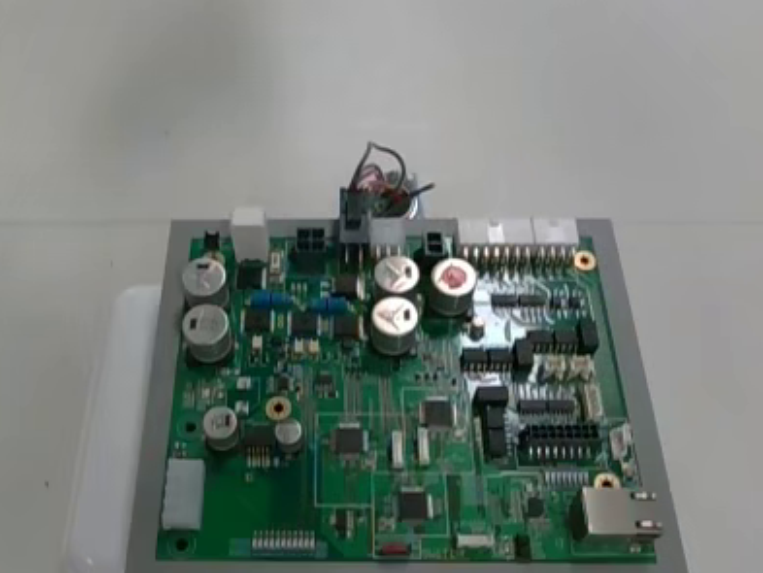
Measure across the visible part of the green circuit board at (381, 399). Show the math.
True span ≈ 16.8 cm
Opposite edges: (172, 398), (623, 401)
Span in pixels = sqrt((623 - 172)^2 + (401 - 398)^2) = 451 px
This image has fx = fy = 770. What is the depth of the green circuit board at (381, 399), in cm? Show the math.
Depth = focal length * true span / span in pixels = 770 * 16.8 / 451 = 28.7 cm
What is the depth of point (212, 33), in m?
0.62
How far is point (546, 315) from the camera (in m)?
0.30
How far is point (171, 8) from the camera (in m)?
0.64
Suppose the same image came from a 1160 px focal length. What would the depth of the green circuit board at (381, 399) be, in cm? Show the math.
Depth = focal length * true span / span in pixels = 1160 * 16.8 / 451 = 43.2 cm
